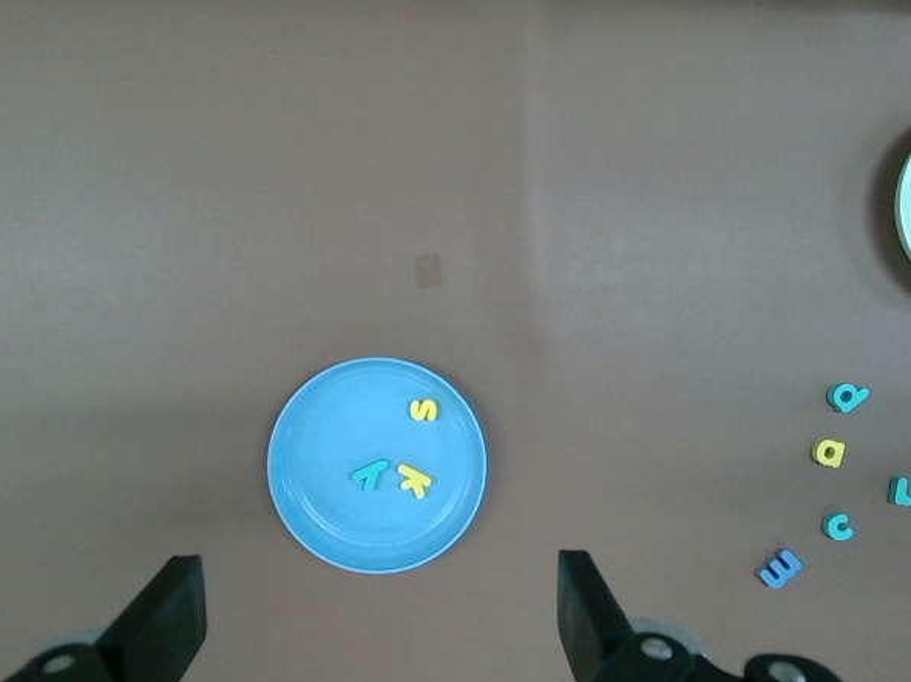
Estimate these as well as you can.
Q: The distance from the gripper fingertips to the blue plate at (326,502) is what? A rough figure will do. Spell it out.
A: Forty-one centimetres
